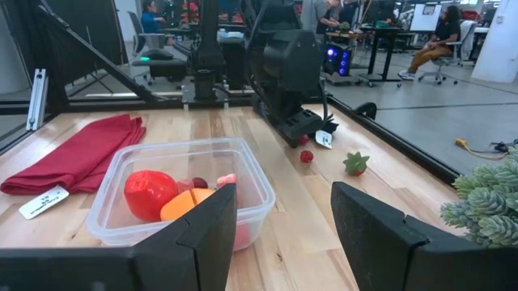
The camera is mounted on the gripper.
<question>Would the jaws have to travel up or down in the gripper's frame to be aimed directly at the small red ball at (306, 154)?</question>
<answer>down</answer>
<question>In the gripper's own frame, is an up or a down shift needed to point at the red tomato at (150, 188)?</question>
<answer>down</answer>
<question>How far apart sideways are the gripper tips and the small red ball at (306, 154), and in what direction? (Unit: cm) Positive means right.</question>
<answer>7.0</answer>
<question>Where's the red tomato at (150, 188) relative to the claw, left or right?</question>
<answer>left</answer>
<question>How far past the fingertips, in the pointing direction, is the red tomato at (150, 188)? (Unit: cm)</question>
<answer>16.3</answer>
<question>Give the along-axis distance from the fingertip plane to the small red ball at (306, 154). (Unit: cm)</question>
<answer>33.2</answer>
